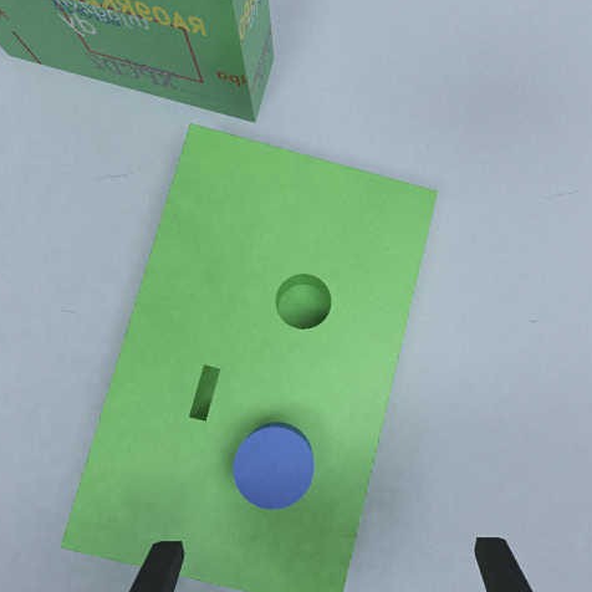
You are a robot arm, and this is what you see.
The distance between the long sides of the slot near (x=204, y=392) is 0.6 cm.
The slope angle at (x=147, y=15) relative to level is 90°.
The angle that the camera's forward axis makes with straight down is 10°.
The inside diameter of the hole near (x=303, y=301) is 1.9 cm.
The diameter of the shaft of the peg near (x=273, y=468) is 2.4 cm.
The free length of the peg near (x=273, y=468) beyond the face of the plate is 1.4 cm.
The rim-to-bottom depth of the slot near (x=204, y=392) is 1.1 cm.
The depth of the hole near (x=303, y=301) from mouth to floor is 1.9 cm.
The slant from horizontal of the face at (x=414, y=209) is 0°.
